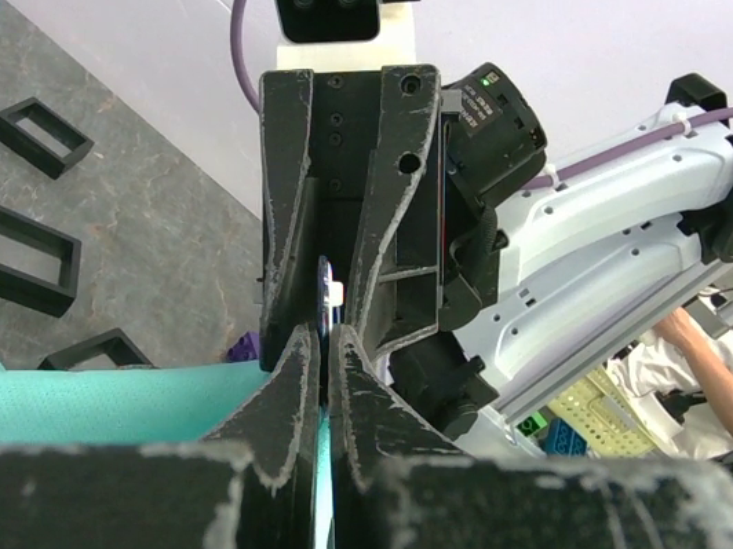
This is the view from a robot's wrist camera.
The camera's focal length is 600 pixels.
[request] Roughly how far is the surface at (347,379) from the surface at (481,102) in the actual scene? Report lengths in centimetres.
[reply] approximately 23.2 cm
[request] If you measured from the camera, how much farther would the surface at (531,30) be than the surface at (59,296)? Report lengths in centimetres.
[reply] approximately 28.6 cm
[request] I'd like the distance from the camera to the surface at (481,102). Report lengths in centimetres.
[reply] approximately 30.3 cm
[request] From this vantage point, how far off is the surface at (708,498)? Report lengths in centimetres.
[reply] approximately 3.3 cm
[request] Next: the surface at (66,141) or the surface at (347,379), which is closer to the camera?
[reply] the surface at (347,379)
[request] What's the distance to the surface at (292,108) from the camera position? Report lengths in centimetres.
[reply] approximately 22.2 cm
